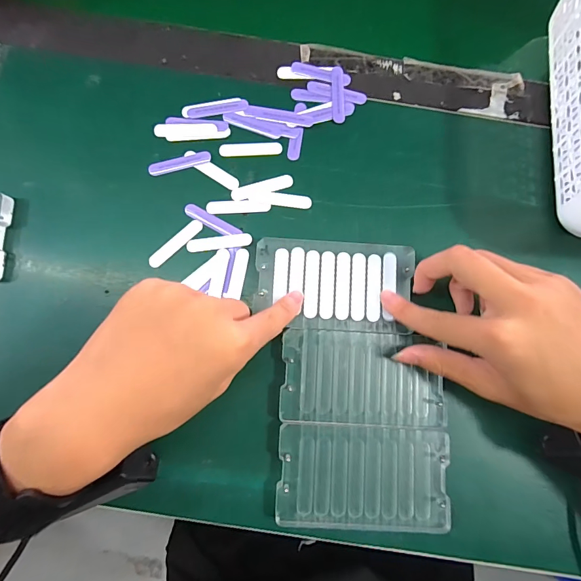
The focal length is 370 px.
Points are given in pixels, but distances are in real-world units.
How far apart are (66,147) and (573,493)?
47.5cm

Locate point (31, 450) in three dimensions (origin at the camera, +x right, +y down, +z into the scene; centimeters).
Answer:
(-12.6, 7.7, 18.0)

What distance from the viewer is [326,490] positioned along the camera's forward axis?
0.264 metres

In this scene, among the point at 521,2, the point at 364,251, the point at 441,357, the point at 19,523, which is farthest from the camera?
the point at 521,2

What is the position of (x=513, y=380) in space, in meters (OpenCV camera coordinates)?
(0.130, 0.052, 0.217)

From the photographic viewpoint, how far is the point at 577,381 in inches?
8.08

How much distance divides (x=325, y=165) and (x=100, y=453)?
0.252 m

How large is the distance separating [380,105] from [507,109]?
0.365ft

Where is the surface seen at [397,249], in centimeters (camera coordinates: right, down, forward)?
(8.3, -3.2, 28.4)

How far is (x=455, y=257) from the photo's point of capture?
23.0 cm

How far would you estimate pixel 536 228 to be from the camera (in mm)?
303

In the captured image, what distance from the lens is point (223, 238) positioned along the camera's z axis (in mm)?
291

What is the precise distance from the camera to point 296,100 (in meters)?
0.304

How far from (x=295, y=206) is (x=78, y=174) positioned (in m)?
0.178

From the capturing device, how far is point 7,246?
28.5 centimetres

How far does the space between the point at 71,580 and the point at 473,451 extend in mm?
924

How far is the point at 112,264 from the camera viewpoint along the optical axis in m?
0.290

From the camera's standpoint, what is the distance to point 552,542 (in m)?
0.280

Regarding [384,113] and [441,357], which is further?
[384,113]

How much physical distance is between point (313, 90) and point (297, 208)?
0.347 ft

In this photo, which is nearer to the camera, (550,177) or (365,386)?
(365,386)

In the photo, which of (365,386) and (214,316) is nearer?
(214,316)

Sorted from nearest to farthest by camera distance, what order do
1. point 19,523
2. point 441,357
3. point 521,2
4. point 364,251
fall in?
point 19,523
point 441,357
point 364,251
point 521,2
